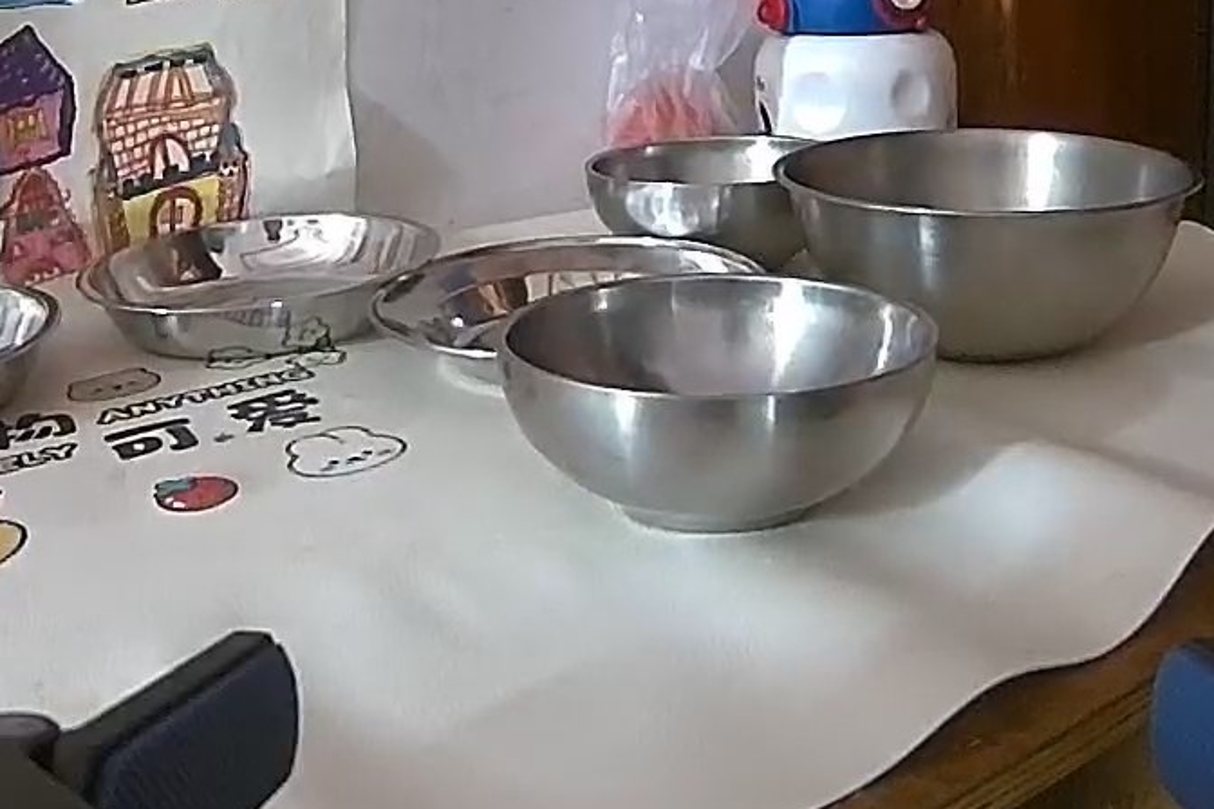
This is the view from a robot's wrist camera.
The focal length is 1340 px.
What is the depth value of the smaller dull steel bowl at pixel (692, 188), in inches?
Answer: 23.5 in, roughly.
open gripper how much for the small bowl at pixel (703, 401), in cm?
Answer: Probably around 11.4 cm.
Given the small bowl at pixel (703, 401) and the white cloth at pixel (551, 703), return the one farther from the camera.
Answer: That would be the small bowl.
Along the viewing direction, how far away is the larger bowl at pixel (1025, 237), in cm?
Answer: The larger bowl at pixel (1025, 237) sits about 47.1 cm away.
